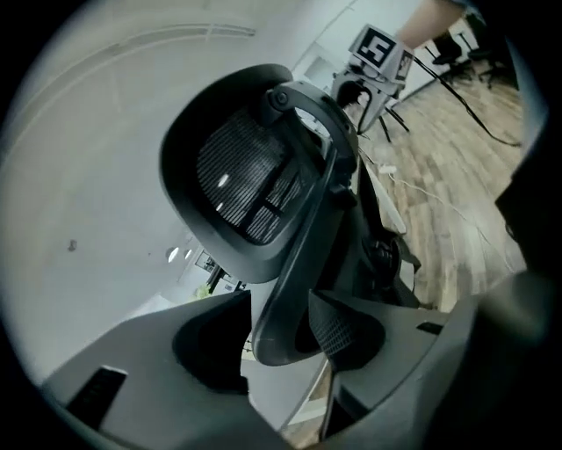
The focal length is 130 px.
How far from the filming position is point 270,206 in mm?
156

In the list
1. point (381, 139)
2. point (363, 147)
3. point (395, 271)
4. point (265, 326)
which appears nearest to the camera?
point (265, 326)

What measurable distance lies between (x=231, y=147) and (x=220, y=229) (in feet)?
0.29

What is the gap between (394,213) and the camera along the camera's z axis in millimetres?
767

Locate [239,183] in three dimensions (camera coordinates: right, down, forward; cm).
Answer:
(-4.5, -4.5, 13.8)

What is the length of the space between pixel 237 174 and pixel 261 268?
0.344 feet

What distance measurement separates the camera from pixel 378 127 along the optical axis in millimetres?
1887

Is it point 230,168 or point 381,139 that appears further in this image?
point 381,139

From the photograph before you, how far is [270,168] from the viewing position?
0.495 ft

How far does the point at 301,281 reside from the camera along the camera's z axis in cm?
11.9

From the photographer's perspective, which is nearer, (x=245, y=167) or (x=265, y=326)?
(x=265, y=326)

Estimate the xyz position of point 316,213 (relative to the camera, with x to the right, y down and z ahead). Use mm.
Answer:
(36, -11, 132)

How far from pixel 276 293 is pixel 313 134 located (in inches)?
11.86

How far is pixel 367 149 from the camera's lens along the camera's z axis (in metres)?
1.88

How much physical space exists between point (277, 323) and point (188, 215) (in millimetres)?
133

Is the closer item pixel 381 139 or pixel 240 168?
pixel 240 168

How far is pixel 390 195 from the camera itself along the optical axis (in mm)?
1126

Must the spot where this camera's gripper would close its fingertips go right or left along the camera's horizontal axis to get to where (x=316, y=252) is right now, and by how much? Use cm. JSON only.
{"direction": "right", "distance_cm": 2.8}

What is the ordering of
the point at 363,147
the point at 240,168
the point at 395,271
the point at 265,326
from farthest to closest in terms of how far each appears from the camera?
the point at 363,147 → the point at 395,271 → the point at 240,168 → the point at 265,326

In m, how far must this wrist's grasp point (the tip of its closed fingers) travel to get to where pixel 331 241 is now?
0.07

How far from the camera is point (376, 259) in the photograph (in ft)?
1.18

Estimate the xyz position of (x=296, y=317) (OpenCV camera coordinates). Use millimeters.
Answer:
(16, 98, 121)

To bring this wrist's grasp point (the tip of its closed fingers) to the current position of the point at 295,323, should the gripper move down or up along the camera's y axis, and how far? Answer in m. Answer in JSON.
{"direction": "down", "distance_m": 0.051}

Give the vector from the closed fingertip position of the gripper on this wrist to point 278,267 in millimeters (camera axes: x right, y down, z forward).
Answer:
(-10, -6, 28)

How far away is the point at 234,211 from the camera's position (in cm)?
13.9

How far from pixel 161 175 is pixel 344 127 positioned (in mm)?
178

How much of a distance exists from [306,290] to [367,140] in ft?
9.94
